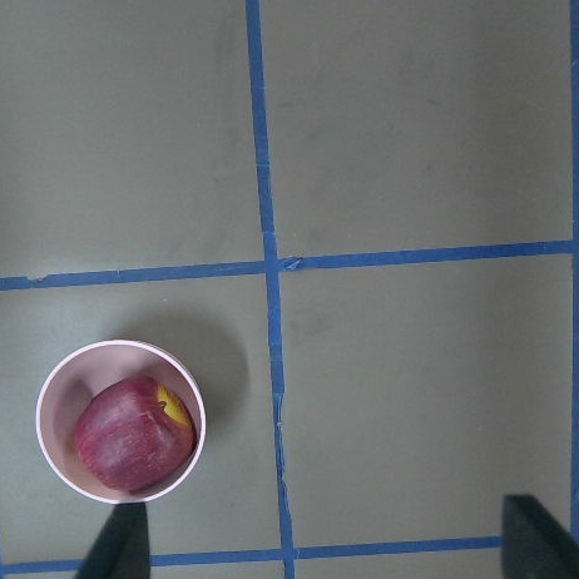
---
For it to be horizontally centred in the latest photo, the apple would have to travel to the right.
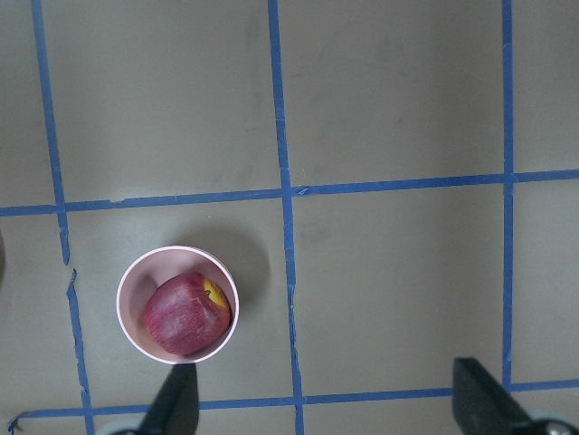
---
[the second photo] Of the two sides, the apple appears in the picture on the left.
